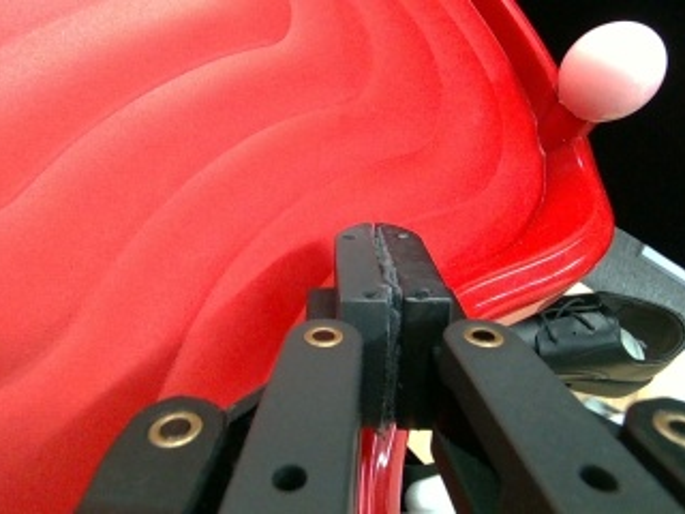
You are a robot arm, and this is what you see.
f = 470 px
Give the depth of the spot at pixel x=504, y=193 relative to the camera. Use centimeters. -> 15.8
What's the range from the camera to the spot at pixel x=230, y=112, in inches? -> 4.7
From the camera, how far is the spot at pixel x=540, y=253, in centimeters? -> 13.2
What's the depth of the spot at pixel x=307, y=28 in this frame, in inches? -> 5.3
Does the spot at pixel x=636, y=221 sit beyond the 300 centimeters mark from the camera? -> nope
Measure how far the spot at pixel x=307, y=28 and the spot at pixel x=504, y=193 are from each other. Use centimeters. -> 8.2
